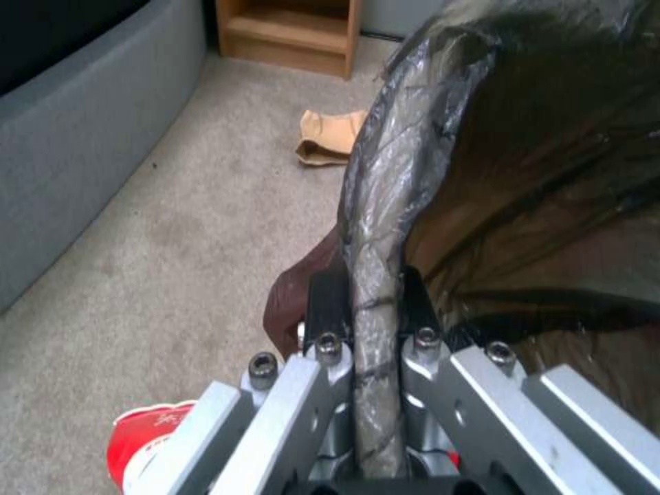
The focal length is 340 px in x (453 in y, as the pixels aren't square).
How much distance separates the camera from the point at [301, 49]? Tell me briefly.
39.7 in from the camera.
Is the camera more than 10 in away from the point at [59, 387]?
yes
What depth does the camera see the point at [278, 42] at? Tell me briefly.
Approximately 39.8 in.
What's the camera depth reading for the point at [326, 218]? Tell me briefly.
Roughly 25.4 in.
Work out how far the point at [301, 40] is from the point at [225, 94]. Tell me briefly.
roughly 10.8 in
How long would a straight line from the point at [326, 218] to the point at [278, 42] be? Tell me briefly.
I'd say 22.7 in.
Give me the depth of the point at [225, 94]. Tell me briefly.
34.7 in.
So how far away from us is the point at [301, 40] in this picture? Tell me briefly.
Somewhere near 39.3 in.
